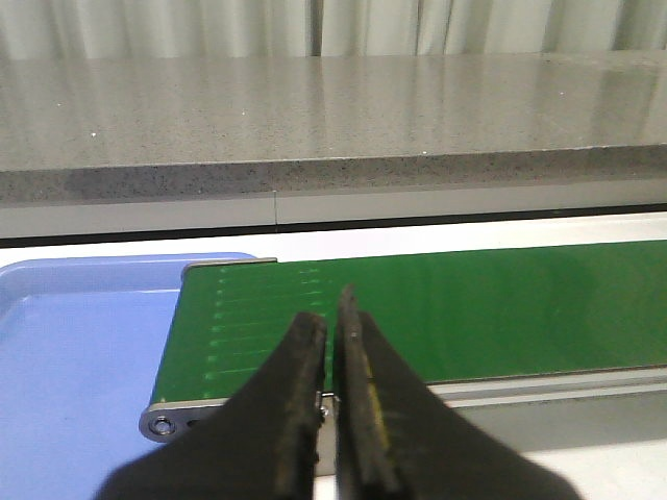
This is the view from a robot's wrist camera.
Please tell me the depth of the spot at (96, 223) as seen from the camera. -> Around 59.9 centimeters.
distance from camera to the spot at (55, 342)? -> Around 44.6 centimeters.
Where along the depth axis is the spot at (241, 248), counting from the camera? -> Around 59.5 centimeters.
The spot at (96, 223) is how far from the spot at (400, 228)? -> Around 36.1 centimeters.
